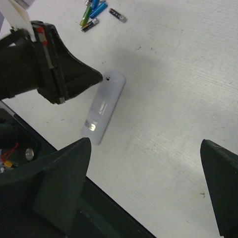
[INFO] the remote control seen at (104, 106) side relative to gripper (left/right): left
